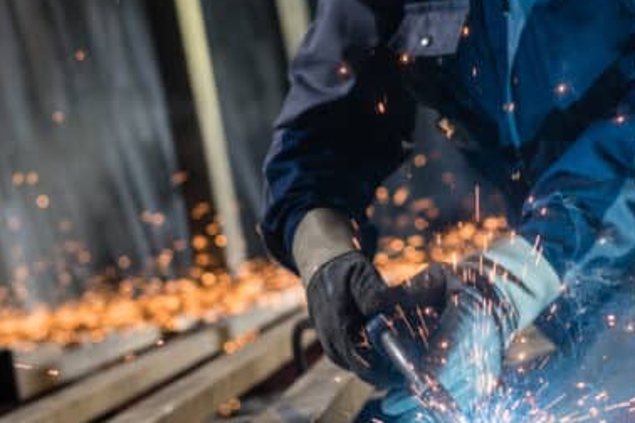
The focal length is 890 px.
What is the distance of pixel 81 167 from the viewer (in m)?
4.15

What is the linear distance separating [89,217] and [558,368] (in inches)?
138

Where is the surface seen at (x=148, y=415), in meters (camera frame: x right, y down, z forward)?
(-0.28, 0.34, 1.46)

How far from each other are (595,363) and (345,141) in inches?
21.5

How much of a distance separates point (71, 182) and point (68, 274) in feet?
2.61

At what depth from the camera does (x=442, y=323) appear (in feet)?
3.80

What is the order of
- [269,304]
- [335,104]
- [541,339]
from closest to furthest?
[335,104]
[541,339]
[269,304]

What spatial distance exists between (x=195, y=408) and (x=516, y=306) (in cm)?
63

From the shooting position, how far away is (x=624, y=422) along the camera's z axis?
3.16 ft

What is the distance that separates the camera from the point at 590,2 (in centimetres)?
132

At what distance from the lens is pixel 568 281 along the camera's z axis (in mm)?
1298

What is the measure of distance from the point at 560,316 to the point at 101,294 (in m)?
3.37

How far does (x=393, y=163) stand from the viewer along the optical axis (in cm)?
161

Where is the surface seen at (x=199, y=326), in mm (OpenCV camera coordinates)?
(-335, 327, 2529)

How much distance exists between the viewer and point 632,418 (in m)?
0.97

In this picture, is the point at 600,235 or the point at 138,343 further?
the point at 138,343

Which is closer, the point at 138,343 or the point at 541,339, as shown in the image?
the point at 541,339

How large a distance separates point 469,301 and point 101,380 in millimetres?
996

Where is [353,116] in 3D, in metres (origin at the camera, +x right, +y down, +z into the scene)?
(0.06, -0.16, 1.51)

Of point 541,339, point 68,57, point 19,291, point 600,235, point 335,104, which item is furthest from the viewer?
point 19,291

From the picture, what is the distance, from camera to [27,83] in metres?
4.27

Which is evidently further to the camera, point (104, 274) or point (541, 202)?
point (104, 274)

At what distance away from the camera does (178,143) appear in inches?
108
